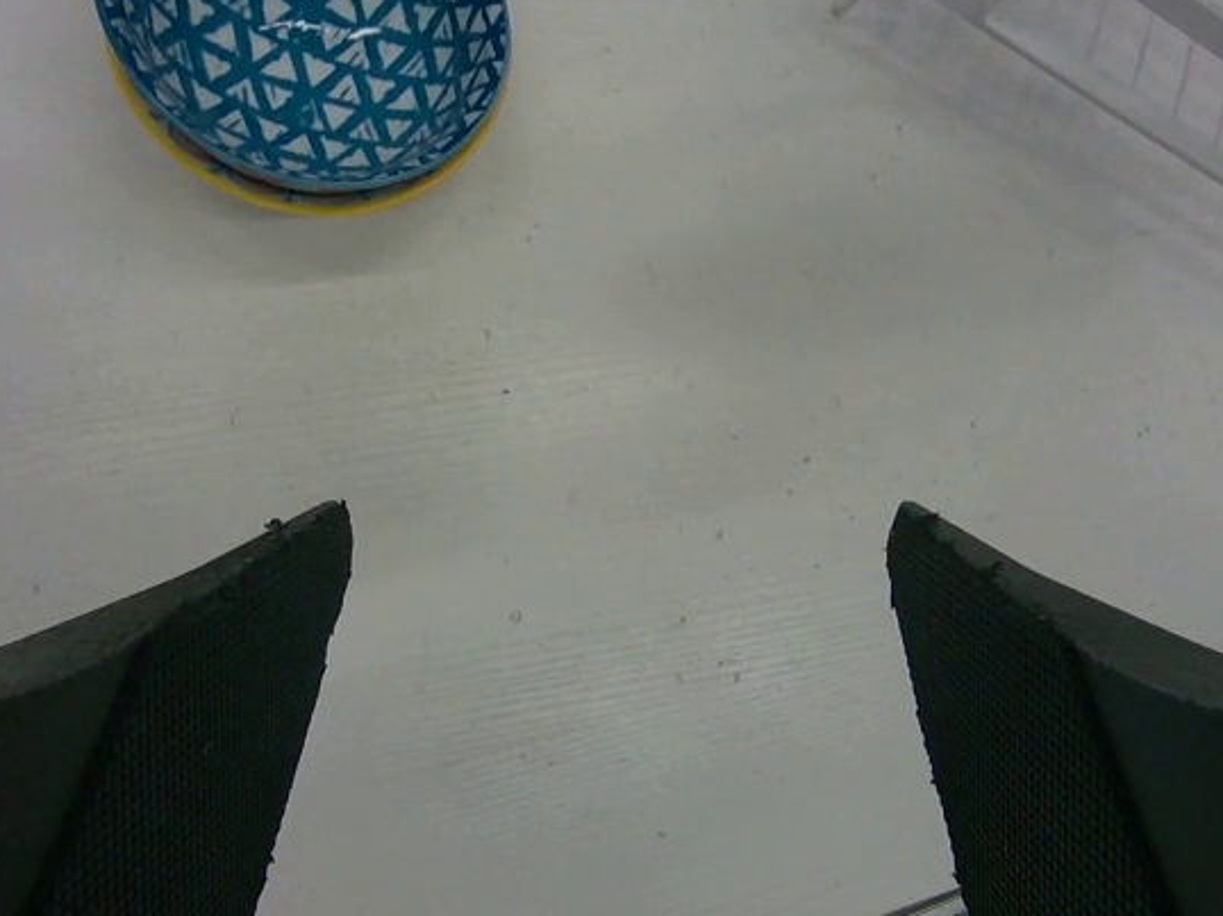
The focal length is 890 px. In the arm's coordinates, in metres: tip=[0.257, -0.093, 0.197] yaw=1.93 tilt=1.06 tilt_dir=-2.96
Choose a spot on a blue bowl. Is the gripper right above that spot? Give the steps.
Blue bowl: pixel (303, 10)
Spot straight below the gripper: (472, 572)
Offset right in the picture ≈ -0.071 m
Offset up in the picture ≈ 0.194 m
Picture right, in the arm's axes = (cos(yaw), sin(yaw)) = (cos(1.93), sin(1.93)) = (-0.352, 0.936)
Picture up, in the arm's axes = (-sin(yaw), cos(yaw)) = (-0.936, -0.352)
Move = offset right · picture right + offset up · picture up = -0.071 · (-0.352, 0.936) + 0.194 · (-0.936, -0.352) = (-0.157, -0.135) m
New position = tip + move = (0.257, -0.093) + (-0.157, -0.135) = (0.100, -0.228) m
Length of the move = √((-0.157)² + (-0.135)²) = 0.207 m
Lined up (within 0.02 m)? 0.207 ≥ 0.02, so no
